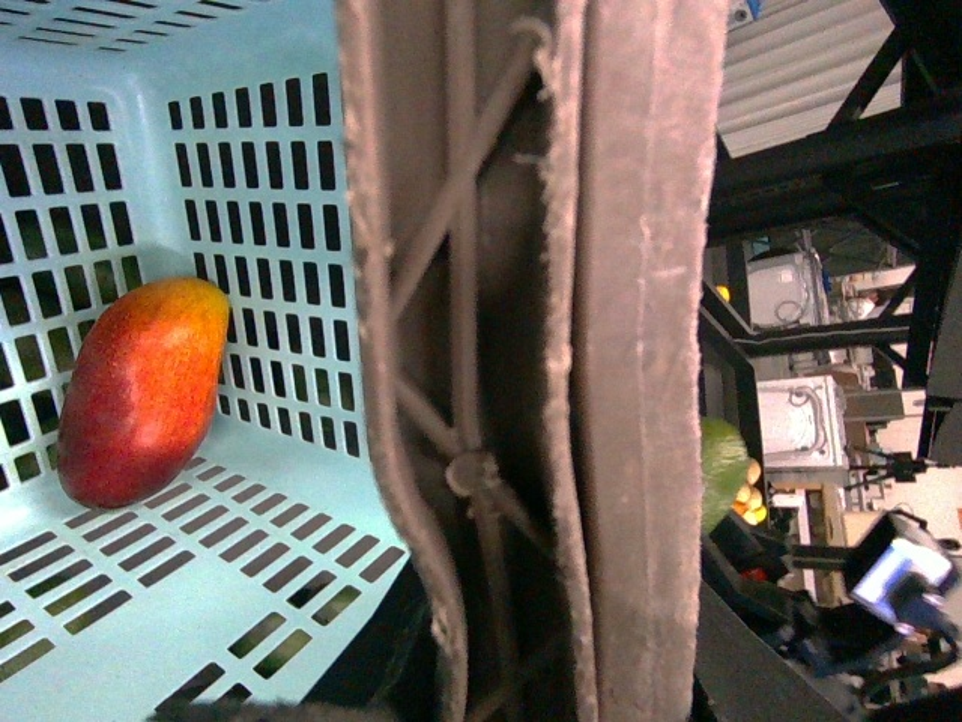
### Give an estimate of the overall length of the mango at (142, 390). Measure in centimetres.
12 centimeters

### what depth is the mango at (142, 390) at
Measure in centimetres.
28 centimeters

